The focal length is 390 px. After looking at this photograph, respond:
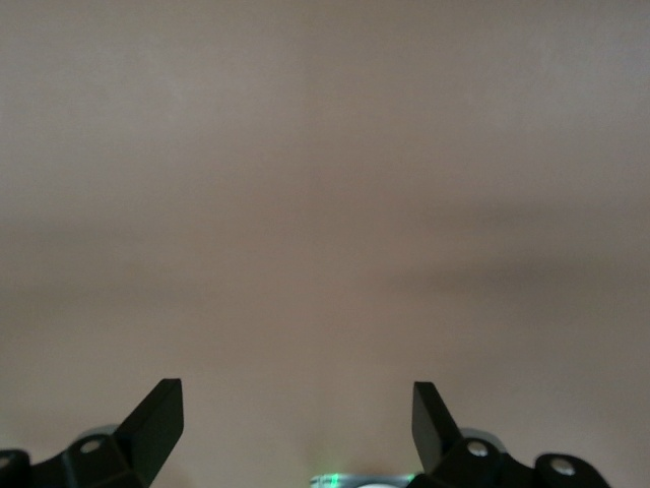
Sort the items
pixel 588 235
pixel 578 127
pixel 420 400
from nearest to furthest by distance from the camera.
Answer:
1. pixel 420 400
2. pixel 578 127
3. pixel 588 235

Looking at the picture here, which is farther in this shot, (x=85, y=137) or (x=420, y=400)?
(x=85, y=137)

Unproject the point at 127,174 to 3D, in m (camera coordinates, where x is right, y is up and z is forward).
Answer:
(-0.273, 0.097, 0.533)

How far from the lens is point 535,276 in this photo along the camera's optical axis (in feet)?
1.815

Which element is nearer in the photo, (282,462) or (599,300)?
(599,300)

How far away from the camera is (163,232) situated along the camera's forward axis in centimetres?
55.4

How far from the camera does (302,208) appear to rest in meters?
0.538

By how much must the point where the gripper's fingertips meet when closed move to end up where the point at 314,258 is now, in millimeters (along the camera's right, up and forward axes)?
(-8, 41, 394)

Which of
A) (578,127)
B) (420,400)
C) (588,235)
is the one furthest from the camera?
(588,235)

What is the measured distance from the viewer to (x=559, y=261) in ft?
1.793

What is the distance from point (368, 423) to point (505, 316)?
27.4cm

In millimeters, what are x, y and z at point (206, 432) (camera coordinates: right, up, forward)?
(-201, -311, 649)

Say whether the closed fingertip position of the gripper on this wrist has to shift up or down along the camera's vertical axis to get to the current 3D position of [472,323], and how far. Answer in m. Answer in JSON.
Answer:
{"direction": "down", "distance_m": 0.055}

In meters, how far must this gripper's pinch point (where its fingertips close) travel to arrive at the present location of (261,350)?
0.458

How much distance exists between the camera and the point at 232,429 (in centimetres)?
64.5

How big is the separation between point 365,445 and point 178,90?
23.74 inches

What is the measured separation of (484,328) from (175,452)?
0.550 meters

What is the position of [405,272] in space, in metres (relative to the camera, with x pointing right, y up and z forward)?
(0.111, -0.039, 0.559)

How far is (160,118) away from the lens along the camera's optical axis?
0.511 m

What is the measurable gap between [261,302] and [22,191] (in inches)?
14.49

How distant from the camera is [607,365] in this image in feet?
1.928

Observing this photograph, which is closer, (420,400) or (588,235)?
(420,400)

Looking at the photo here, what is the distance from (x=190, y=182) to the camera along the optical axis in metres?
0.533

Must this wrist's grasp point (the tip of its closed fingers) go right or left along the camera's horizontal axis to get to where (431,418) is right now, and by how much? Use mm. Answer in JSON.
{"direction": "right", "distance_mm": 43}

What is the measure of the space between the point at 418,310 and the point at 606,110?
0.354 m

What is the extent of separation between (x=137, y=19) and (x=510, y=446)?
82.1cm

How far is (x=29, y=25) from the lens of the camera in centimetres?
48.6
